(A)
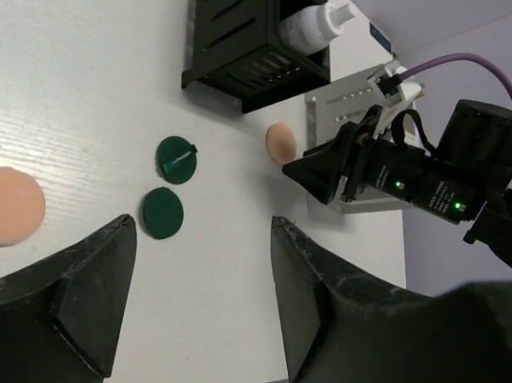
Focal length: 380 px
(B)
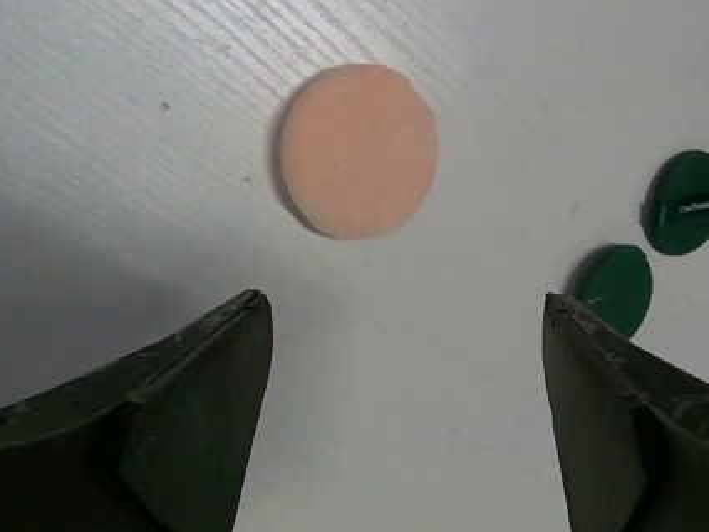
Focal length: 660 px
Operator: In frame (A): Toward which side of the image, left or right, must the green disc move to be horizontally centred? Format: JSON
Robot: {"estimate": "right"}
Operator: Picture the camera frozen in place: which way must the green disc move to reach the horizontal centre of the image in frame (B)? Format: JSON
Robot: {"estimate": "left"}
